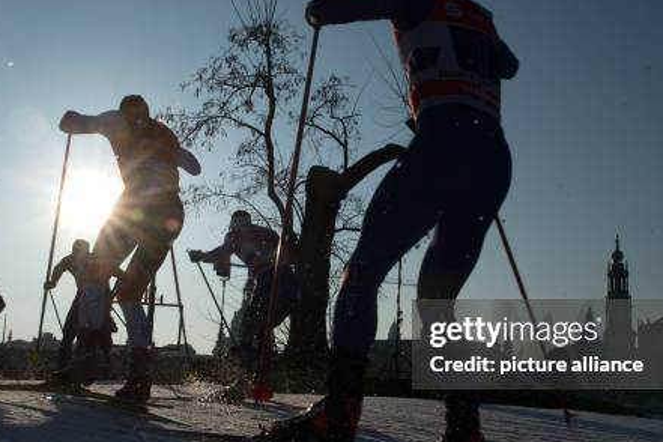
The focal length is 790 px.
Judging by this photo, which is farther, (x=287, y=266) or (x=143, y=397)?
(x=287, y=266)

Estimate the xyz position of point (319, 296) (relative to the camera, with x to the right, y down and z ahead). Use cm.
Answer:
(-25, 158, 1637)

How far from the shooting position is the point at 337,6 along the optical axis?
282 cm

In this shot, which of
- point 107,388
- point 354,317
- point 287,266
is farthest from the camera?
point 287,266

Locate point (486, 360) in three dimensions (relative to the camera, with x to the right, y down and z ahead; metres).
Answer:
(0.87, 0.79, 4.45)

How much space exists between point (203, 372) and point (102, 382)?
2.51m

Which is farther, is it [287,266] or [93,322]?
[287,266]

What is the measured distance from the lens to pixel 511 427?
4.74 meters

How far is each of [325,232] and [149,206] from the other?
11.7 metres

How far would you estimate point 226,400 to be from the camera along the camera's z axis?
5.71 meters

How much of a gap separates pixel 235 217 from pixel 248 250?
1.68 ft

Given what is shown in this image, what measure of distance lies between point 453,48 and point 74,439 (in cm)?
170

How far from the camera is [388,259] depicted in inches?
101

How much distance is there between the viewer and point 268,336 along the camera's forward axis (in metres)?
3.42

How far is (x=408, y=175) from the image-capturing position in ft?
8.38

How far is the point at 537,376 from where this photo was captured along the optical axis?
52.6 ft

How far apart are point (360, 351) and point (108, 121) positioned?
9.51ft

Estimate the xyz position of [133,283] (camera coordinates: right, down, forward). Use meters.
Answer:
(-1.20, 0.38, 4.75)

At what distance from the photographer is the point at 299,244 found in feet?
54.8

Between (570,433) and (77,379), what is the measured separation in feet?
11.0

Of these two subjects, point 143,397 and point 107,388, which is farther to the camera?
point 107,388

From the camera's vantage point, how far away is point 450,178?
8.48ft

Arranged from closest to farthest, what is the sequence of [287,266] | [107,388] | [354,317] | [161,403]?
[354,317] → [161,403] → [107,388] → [287,266]
